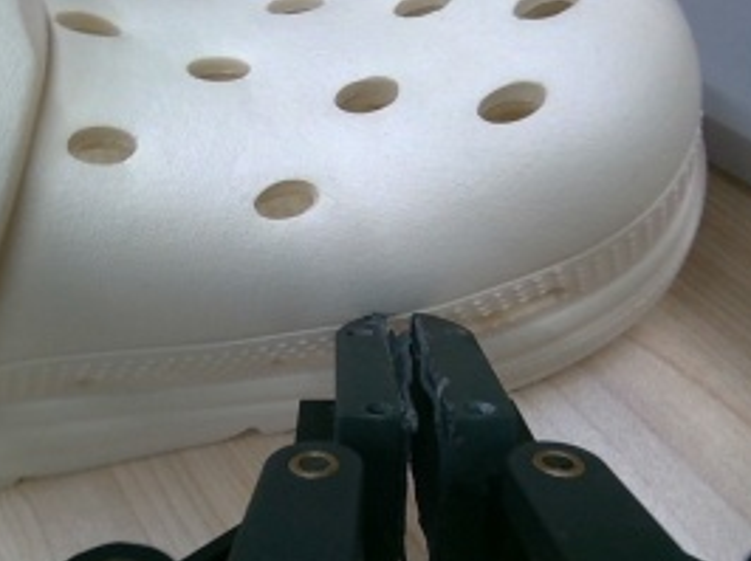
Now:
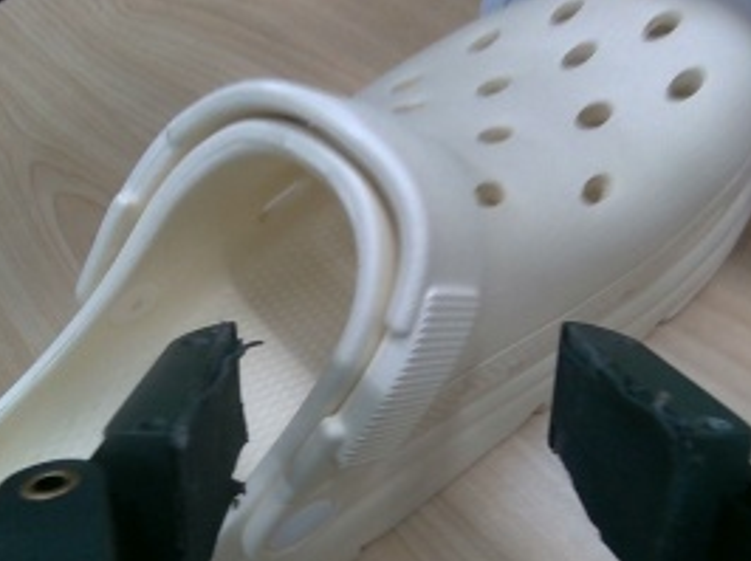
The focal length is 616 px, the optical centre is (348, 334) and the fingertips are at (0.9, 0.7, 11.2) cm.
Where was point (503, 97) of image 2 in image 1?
[286, 22]
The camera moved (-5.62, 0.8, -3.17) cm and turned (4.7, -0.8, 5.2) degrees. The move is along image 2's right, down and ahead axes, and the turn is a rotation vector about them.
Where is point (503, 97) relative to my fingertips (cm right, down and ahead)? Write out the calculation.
Same point in image 1: (286, 22)
Lens distortion: small
Corrected for the turn = (286, 22) rotated by (-4.7, 0.8, -5.2) degrees = (272, 90)
Parallax in x = 272 - 503 = -231 px
Pixels from centre = 272 - 348 = -76 px
Depth = (focal length * move right - pixels from centre * move ahead) / parallax = (616 * (-5.62) - (-76) * (-3.17)) / (-231) = (-3461.92 - 240.92) / (-231) = -3702.84 / (-231) = 16.0 cm
Right of the camera = (x - centre x) * depth / focal length = (503 - 348) * 16.0 / 616 = 4.0 cm
Down from the camera = (y - centre y) * depth / focal length = (97 - 334) * 16.0 / 616 = -6.2 cm
Offset = (right, down, depth) - fingertips = (4.0, -6.2, 16.0) - (0.9, 0.7, 11.2) = (3.1, -6.9, 4.8) cm
Would the fingertips close on that exact spot? no
